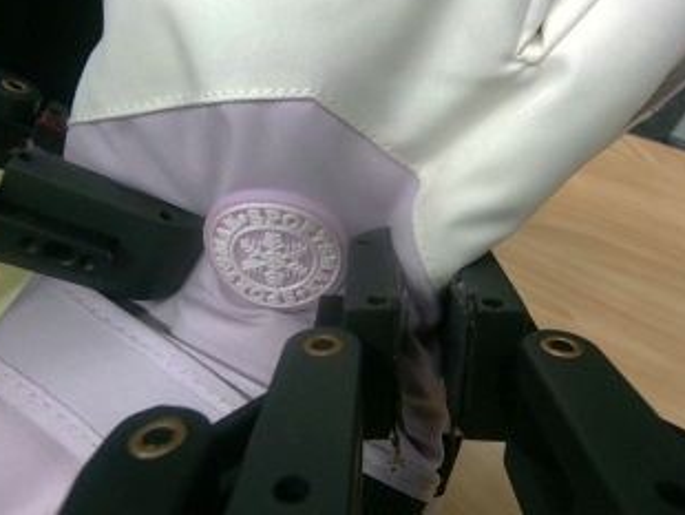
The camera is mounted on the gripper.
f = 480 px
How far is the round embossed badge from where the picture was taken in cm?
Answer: 9.1 cm.
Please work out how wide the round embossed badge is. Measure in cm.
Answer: 2.5 cm.
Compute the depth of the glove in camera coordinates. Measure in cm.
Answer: 8.0 cm.
